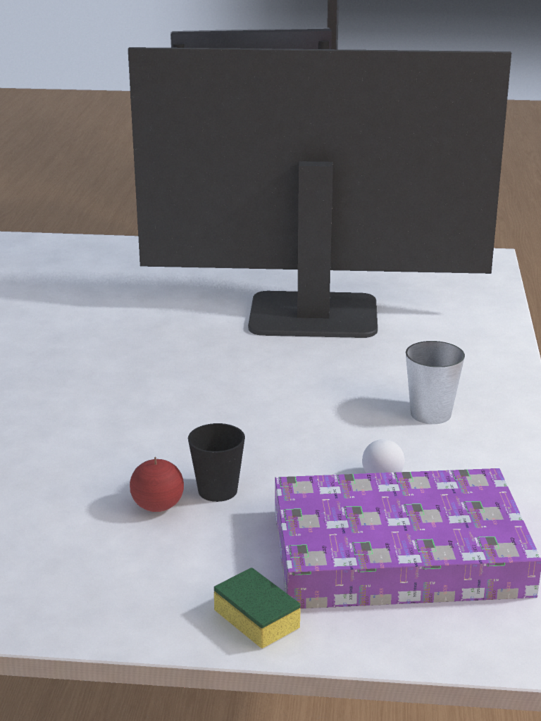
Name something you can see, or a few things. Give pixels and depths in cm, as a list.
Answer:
- monitor [318, 169]: 189.3 cm
- ball [382, 457]: 154.2 cm

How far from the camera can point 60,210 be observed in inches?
170.28

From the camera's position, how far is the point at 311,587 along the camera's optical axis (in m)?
1.33

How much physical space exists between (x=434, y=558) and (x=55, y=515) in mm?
495

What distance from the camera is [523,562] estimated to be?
133.1 cm

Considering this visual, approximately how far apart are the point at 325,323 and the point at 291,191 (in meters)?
0.23

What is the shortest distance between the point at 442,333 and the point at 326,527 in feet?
2.23

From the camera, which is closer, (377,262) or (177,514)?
(177,514)

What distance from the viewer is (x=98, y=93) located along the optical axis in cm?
583.3

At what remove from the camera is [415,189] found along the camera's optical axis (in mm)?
1926

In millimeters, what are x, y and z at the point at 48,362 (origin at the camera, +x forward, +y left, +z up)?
(1887, 357, -4)

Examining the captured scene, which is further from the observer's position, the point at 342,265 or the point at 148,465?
the point at 342,265

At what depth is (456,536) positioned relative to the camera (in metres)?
1.37

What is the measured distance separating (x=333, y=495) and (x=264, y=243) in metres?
0.65

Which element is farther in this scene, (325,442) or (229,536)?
(325,442)

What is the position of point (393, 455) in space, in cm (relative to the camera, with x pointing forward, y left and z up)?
(154.4, -16.2, -12.6)

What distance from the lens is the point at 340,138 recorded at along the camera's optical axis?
189.5 cm

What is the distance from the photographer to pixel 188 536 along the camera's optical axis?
1.46 meters
